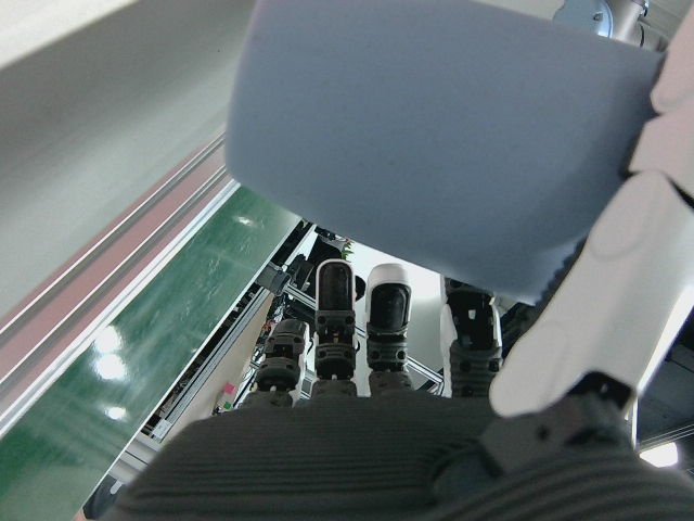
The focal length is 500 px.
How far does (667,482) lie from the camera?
69 millimetres

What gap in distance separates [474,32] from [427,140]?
0.079ft

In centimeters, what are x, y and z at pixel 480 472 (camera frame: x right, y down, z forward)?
(2.1, 3.2, 7.8)

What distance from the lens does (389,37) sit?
0.108 metres

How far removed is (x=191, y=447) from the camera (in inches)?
3.46

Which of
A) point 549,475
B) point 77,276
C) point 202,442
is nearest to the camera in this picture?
point 549,475

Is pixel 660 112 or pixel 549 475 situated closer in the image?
pixel 549 475

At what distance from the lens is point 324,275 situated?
0.250m

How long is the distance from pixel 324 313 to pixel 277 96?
13.5cm

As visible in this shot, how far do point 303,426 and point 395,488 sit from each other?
21mm

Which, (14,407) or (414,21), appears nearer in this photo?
(414,21)

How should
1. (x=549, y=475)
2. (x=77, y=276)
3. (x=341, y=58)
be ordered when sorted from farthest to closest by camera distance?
1. (x=77, y=276)
2. (x=341, y=58)
3. (x=549, y=475)

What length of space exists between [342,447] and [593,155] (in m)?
0.078

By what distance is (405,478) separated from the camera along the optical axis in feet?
0.263

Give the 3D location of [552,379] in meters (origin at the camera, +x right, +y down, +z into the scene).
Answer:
(0.032, 0.018, 0.078)

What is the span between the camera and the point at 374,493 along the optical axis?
7.8 cm

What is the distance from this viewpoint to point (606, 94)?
10.3 centimetres

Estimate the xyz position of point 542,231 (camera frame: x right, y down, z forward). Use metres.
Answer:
(0.045, -0.008, 0.116)

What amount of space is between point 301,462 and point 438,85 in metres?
0.080

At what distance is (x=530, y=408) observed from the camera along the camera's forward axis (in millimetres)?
78

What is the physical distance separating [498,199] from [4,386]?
0.286 metres

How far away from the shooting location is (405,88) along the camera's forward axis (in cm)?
11.0

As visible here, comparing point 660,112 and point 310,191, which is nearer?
point 660,112
